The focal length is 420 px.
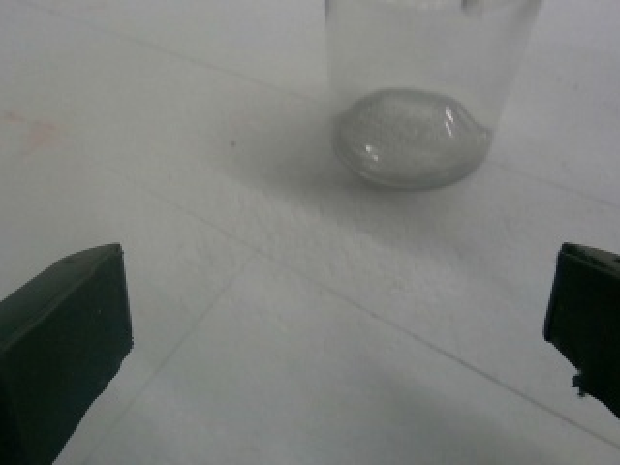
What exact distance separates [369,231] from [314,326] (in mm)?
47

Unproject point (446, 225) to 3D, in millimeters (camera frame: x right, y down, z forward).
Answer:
(57, -3, 176)

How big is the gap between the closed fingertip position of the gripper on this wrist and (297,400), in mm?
56

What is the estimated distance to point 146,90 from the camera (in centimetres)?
24.7

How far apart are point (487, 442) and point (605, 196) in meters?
0.116

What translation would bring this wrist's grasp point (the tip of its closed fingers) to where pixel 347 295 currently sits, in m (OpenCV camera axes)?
(0.009, 0.016, 0.049)

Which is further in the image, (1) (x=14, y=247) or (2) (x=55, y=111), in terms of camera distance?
(2) (x=55, y=111)

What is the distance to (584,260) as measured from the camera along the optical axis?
8.0cm

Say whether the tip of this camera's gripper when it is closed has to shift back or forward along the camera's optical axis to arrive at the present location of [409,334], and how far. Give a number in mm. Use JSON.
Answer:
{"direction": "forward", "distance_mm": 39}

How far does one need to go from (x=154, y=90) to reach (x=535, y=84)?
212mm

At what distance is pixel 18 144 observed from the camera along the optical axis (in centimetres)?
22.8

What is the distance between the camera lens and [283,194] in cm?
19.2

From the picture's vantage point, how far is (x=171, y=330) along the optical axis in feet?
0.519

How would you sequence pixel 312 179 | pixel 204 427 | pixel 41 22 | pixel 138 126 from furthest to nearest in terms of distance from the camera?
pixel 41 22 → pixel 138 126 → pixel 312 179 → pixel 204 427

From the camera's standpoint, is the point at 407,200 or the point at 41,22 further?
the point at 41,22

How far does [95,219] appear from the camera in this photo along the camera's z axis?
0.193 metres

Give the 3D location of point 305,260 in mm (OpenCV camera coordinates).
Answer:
(-2, 11, 172)

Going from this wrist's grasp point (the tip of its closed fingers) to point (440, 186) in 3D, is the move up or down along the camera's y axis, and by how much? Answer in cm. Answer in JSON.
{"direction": "up", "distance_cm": 2.9}

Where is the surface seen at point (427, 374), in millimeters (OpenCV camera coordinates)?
(40, 48, 143)

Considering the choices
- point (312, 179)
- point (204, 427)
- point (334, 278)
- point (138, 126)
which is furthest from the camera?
point (138, 126)

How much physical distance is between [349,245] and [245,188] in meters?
0.058

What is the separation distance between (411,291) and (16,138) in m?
0.230

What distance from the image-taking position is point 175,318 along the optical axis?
16.1cm

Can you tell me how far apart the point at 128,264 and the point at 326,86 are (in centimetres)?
14.1

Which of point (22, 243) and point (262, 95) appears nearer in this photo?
point (22, 243)

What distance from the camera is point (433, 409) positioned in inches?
5.37

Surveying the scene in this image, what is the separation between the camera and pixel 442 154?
0.197 m
